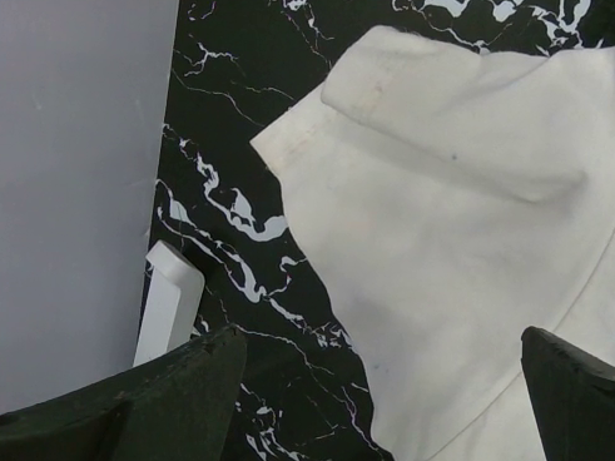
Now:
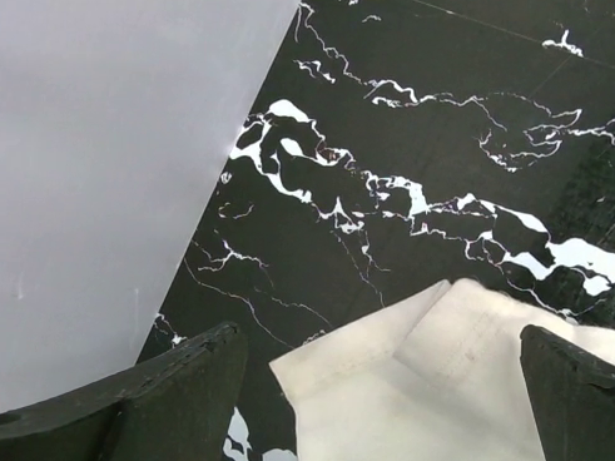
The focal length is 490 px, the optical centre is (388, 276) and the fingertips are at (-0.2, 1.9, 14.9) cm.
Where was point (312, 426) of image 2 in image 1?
[293, 190]
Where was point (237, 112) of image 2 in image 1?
out of view
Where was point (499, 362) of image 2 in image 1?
[407, 93]
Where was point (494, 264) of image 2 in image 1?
[417, 11]
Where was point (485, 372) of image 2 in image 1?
[394, 101]
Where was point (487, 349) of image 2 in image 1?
[395, 82]
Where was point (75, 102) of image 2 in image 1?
out of view
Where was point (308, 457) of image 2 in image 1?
[294, 217]
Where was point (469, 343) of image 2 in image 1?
[378, 78]
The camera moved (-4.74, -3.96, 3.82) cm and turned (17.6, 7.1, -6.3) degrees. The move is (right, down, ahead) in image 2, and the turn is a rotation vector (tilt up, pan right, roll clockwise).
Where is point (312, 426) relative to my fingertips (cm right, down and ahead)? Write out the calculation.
Match in image 1: (293, 190)
Lens distortion: small
With the camera's turn undone = (293, 190) rotated by (-17.6, -7.1, 6.3) degrees = (231, 328)
Disparity in y = 328 - 426 = -98 px
Pixels from centre = 328 - 276 = 52 px
Depth = (focal length · move down - pixels from centre · move ahead) / disparity = (490 · (-3.96) - 52 · 3.82) / (-98) = (-1940.4 - 198.64) / (-98) = -2139.04 / (-98) = 21.8 cm
Right of the camera = (x - centre x) · depth / focal length = (312 - 388) · 21.8 / 490 = -3.4 cm
Down from the camera = (y - centre y) · depth / focal length = (426 - 276) · 21.8 / 490 = 6.7 cm
From the fingertips = (right, down, depth) - fingertips = (-3.4, 6.7, 21.8) - (-0.2, 1.9, 14.9) = (-3.2, 4.8, 6.9) cm
Between the fingers? no
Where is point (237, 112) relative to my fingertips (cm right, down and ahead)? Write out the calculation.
Match in image 1: out of view, so can't triangulate
Depth ≈ 24.5 cm
Right of the camera = (x - centre x) · depth / focal length = (237 - 388) · 24.5 / 490 = -7.5 cm
Down from the camera = (y - centre y) · depth / focal length = (112 - 276) · 24.5 / 490 = -8.2 cm
From the fingertips = (right, down, depth) - fingertips = (-7.5, -8.2, 24.5) - (-0.2, 1.9, 14.9) = (-7.3, -10.1, 9.6) cm
Between the fingers? no
